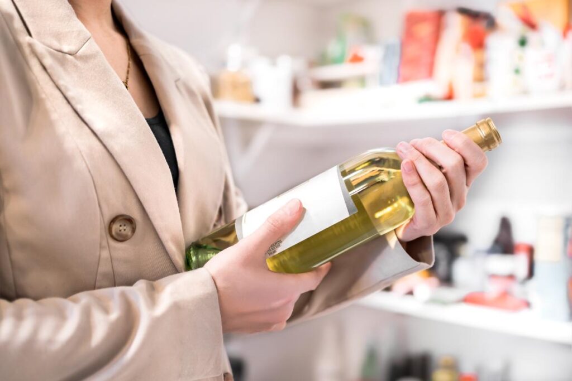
[request] Say the depth of the point at <403, 229>. In cm, please. Tell me briefly.
[reply] About 85.3 cm from the camera.
[request] Find the distance between the white wine label and the camera. In cm, please. Tell me briefly.
[reply] Depth: 74.8 cm.
[request] How far does the camera sit from the point at <140, 52>? In cm, please. Tell me briefly.
[reply] Somewhere near 90.9 cm.
[request] How far off is the point at <117, 295> from whoever took this picture? In cm, please. Tell me briefly.
[reply] Approximately 71.8 cm.
[request] Does the point at <200, 210> sit beyond the 40 cm mark from the camera?
[reply] yes
